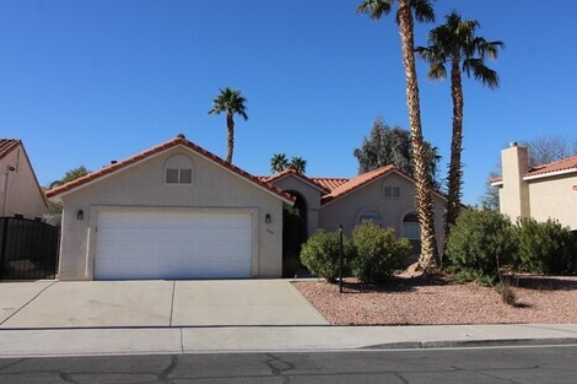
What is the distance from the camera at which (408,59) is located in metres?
19.7

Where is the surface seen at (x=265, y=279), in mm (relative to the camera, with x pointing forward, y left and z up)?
(18938, 743, -2891)

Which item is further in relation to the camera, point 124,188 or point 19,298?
point 124,188

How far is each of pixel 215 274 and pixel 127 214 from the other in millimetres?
3472

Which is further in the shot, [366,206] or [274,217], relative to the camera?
[366,206]

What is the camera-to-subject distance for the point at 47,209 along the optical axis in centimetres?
3695

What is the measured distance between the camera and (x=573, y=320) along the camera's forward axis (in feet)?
46.7

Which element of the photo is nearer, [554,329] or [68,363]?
[68,363]

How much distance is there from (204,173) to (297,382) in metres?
12.3

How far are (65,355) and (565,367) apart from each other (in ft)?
26.7

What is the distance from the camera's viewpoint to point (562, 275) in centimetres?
2150

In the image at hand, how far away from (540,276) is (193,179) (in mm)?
12923

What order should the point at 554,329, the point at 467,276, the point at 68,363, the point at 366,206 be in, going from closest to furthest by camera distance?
the point at 68,363 < the point at 554,329 < the point at 467,276 < the point at 366,206

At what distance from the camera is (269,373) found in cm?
829

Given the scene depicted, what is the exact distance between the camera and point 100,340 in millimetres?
10861

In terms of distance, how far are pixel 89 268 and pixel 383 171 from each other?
14371 mm

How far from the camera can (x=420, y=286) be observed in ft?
57.6

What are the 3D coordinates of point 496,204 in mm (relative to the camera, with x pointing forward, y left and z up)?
(53577, -20066, -1182)

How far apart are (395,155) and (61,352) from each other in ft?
126

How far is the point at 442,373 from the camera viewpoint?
839 centimetres

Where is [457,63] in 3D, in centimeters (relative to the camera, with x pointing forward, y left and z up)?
(2108, -645, 492)

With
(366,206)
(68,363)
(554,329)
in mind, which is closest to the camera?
(68,363)

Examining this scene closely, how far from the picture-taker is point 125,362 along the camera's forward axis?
29.5 ft
